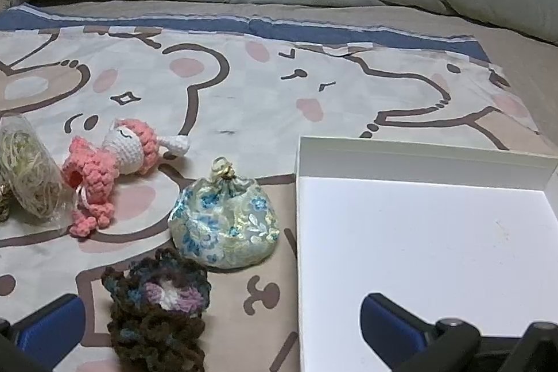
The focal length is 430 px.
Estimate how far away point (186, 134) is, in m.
0.454
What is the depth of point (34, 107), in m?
0.487
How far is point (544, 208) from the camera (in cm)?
38.3
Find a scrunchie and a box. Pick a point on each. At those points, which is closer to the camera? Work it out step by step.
Scrunchie: pixel (159, 312), depth: about 26.3 cm
Box: pixel (446, 241), depth: about 35.8 cm
Comparison: 26.3 < 35.8
Closer: scrunchie
